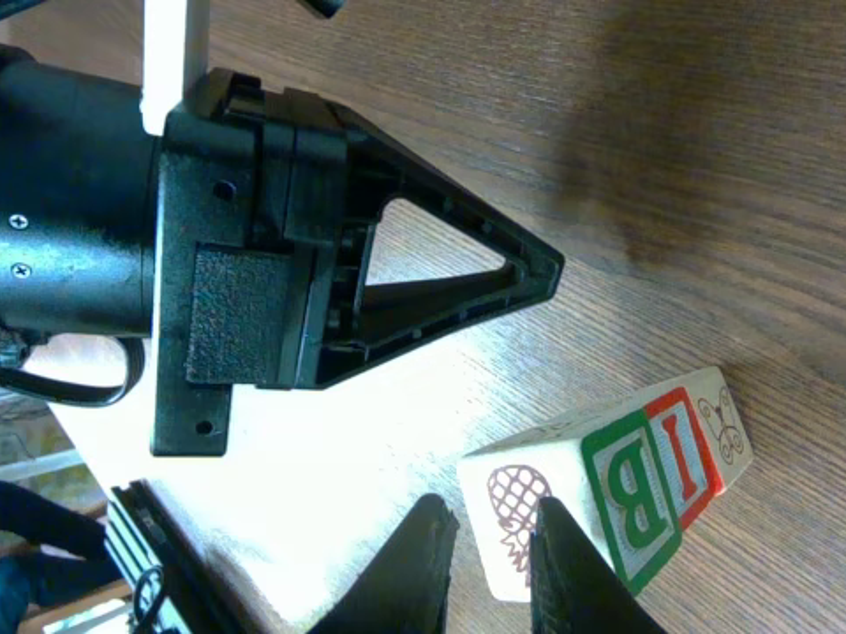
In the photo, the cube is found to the right of the gripper.
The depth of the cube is 4.5in.
